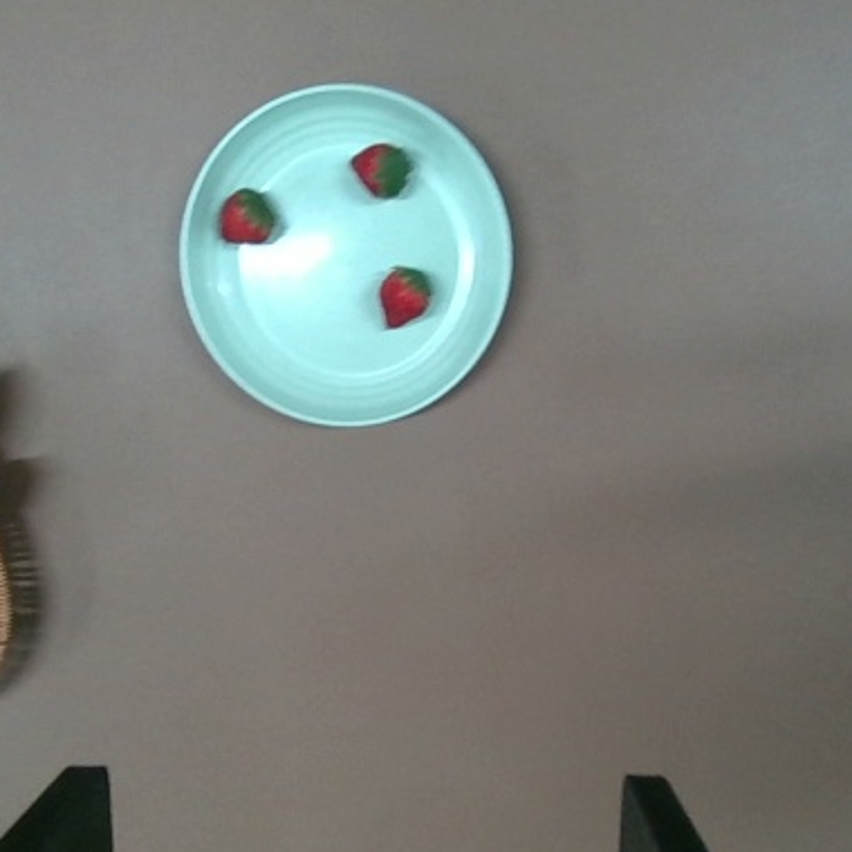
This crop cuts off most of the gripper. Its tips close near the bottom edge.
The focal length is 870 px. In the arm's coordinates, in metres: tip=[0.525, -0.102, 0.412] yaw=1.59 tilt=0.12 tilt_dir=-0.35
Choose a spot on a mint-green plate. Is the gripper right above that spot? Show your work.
Mint-green plate: pixel (288, 317)
Where the gripper would land: (432, 467)
Error right in the picture: about -0.089 m
Error up in the picture: about 0.099 m
Picture right, in the arm's axes = (cos(yaw), sin(yaw)) = (cos(1.59), sin(1.59)) = (-0.019, 1.000)
Picture up, in the arm's axes = (-sin(yaw), cos(yaw)) = (-1.000, -0.019)
Move = error right * picture right + error up * picture up = -0.089 * (-0.019, 1.000) + 0.099 * (-1.000, -0.019) = (-0.097, -0.091) m
New position = tip + move = (0.525, -0.102) + (-0.097, -0.091) = (0.428, -0.193) m
Distance to move = sqrt((-0.097)^2 + (-0.091)^2) = 0.133 m
Lined up (within 0.02 m)? 0.133 >= 0.02, so no
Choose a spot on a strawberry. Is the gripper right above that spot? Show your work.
Strawberry: pixel (382, 167)
Where the gripper would land: (432, 467)
Error right in the picture: about -0.024 m
Error up in the picture: about 0.183 m
Picture right, in the arm's axes = (cos(yaw), sin(yaw)) = (cos(1.59), sin(1.59)) = (-0.019, 1.000)
Picture up, in the arm's axes = (-sin(yaw), cos(yaw)) = (-1.000, -0.019)
Move = error right * picture right + error up * picture up = -0.024 * (-0.019, 1.000) + 0.183 * (-1.000, -0.019) = (-0.183, -0.027) m
New position = tip + move = (0.525, -0.102) + (-0.183, -0.027) = (0.342, -0.129) m
Distance to move = sqrt((-0.183)^2 + (-0.027)^2) = 0.185 m
Lined up (within 0.02 m)? 0.185 >= 0.02, so no
